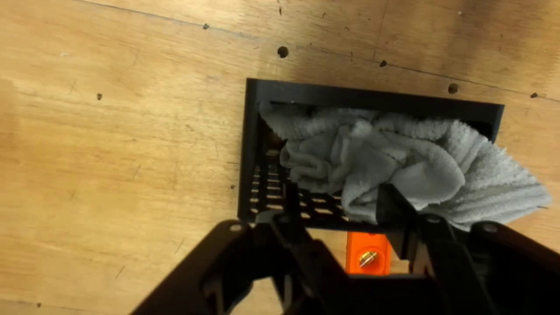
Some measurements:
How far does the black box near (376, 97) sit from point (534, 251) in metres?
0.085 meters
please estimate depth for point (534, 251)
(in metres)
0.104 meters
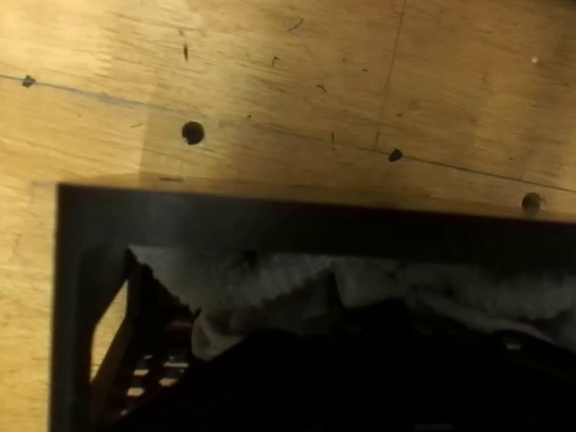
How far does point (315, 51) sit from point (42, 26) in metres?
0.112 meters
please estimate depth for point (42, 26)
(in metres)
0.211 meters
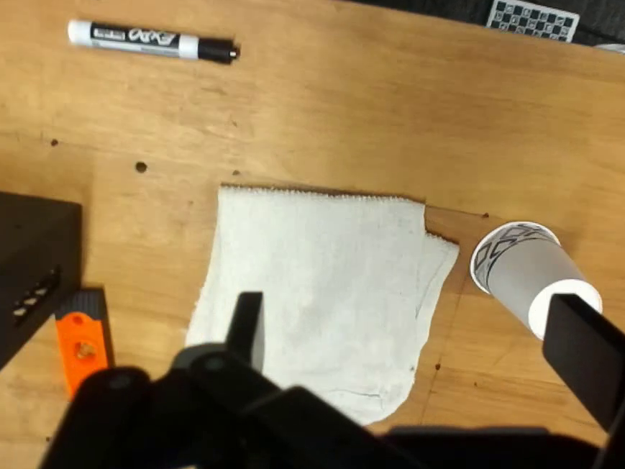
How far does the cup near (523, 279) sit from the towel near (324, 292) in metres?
0.168 meters
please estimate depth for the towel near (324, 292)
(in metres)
0.471 meters
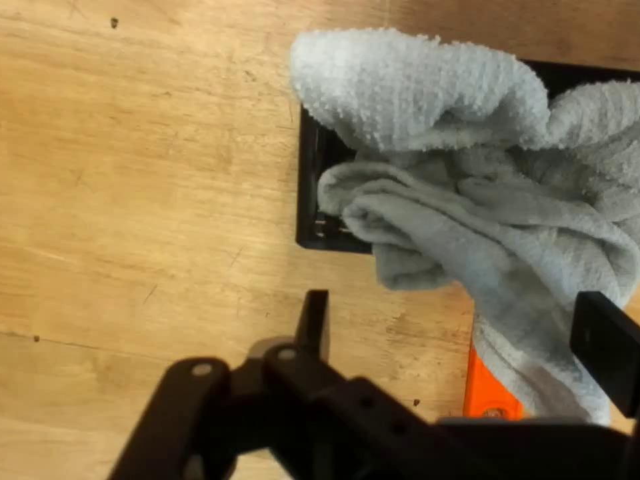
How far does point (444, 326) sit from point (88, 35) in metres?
0.298 meters
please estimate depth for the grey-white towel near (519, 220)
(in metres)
0.173 meters
